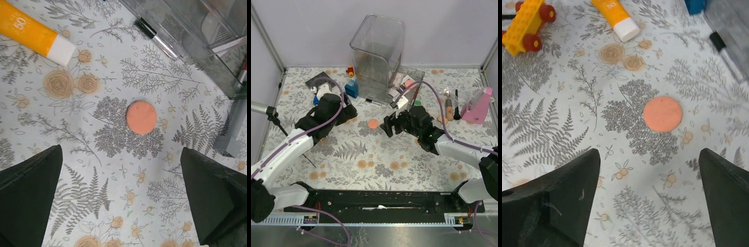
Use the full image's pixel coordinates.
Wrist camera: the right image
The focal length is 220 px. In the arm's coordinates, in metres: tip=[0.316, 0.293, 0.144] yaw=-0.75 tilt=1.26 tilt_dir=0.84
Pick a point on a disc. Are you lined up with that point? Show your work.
Disc: at (663, 114)
Going straight down, the gripper lands at: (657, 182)
Gap right in the image ≈ 0.009 m
Gap up in the image ≈ 0.089 m
Image right, in the arm's axes = (cos(yaw), sin(yaw)) = (cos(-0.75), sin(-0.75)) = (0.732, -0.682)
Image up, in the arm's axes = (-sin(yaw), cos(yaw)) = (0.682, 0.732)
Move = gap right × image right + gap up × image up = 0.009 × (0.732, -0.682) + 0.089 × (0.682, 0.732) = (0.067, 0.059) m
Target = tip + move = (0.316, 0.293) + (0.067, 0.059) = (0.383, 0.352) m
Length of the move = √(0.067² + 0.059²) = 0.089 m
Lined up (within 0.02 m)? 0.089 ≥ 0.02, so no
